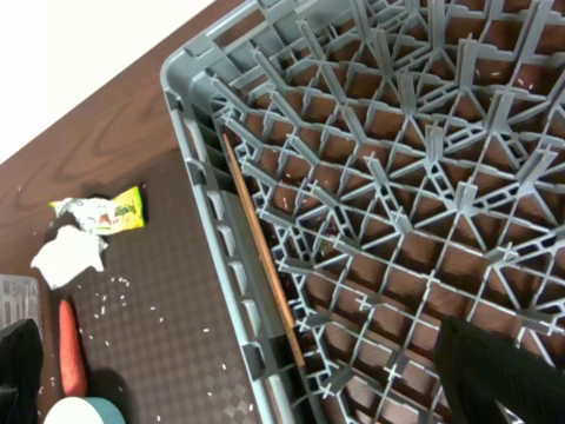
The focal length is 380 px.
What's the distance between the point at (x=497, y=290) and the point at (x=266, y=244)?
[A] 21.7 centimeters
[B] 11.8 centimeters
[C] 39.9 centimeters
[A]
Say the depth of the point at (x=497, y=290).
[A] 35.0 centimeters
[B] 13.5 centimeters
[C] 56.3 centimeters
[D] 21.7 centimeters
[A]
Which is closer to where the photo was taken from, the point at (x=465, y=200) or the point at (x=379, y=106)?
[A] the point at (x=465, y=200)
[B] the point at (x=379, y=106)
[A]
